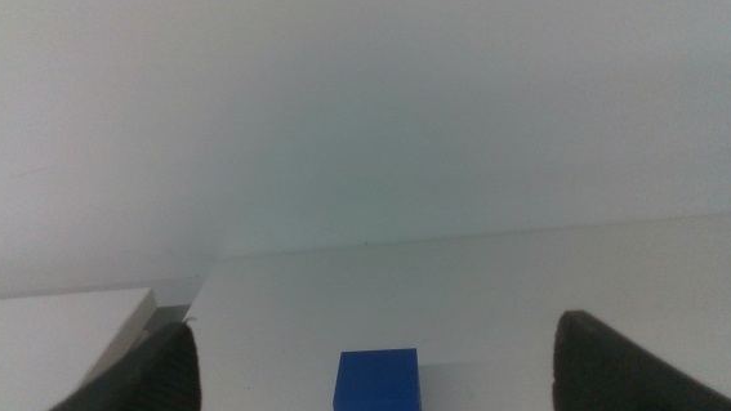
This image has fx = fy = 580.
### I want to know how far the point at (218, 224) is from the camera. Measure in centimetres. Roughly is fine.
approximately 64 cm

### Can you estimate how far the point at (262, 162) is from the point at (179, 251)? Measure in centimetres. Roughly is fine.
approximately 15 cm

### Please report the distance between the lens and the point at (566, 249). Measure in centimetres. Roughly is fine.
approximately 60 cm

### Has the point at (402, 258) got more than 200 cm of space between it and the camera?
no

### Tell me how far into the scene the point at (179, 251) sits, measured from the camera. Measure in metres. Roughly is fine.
approximately 0.66 m

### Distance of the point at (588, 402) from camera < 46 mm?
no

